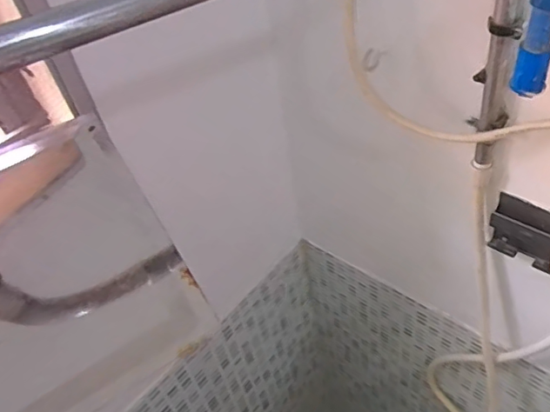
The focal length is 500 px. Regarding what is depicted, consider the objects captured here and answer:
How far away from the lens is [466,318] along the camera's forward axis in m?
0.81

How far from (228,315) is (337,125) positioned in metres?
0.38

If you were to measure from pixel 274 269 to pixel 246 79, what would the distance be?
0.39m

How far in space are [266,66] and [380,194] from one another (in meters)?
0.28

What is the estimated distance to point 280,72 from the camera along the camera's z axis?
719 mm

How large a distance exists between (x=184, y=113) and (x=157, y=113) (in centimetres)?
3.9

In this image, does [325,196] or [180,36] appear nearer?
[180,36]

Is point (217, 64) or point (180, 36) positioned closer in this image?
point (180, 36)

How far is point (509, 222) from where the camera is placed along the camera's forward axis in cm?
59.3

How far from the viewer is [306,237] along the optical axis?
94.2cm

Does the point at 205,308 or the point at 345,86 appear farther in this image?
the point at 345,86

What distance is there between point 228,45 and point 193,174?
0.21 metres

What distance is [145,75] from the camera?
0.59 m

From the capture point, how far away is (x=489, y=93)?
0.49 m

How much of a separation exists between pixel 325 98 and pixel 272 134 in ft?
0.34

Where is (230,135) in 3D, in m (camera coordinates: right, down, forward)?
(-0.065, -0.110, 0.764)

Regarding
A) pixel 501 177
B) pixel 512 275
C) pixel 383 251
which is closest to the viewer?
pixel 501 177

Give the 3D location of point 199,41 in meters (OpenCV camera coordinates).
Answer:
(-0.089, -0.201, 0.605)

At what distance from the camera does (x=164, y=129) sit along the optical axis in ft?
2.25

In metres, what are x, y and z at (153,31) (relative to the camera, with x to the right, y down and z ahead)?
(-0.128, -0.189, 0.541)

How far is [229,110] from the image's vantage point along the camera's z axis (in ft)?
2.40

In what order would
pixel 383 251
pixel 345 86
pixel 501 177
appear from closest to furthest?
pixel 501 177, pixel 345 86, pixel 383 251

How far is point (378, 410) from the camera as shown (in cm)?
127.1
